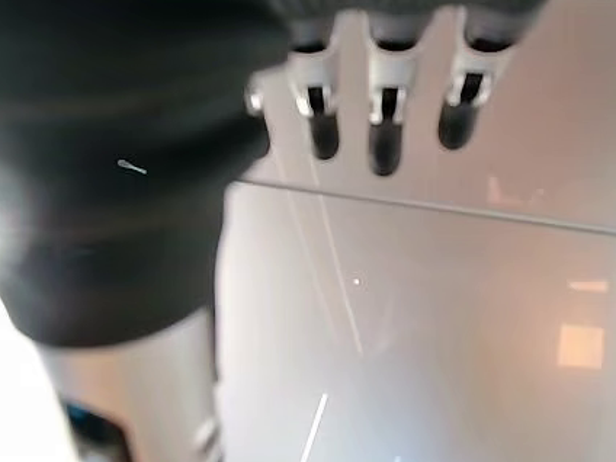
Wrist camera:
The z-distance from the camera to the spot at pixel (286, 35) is 7 centimeters.
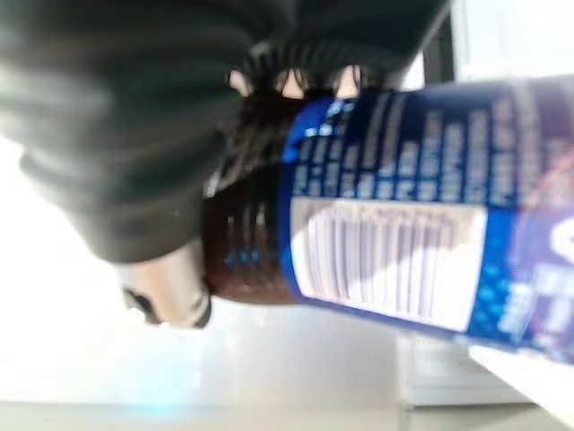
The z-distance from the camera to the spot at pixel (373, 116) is 8 centimeters.
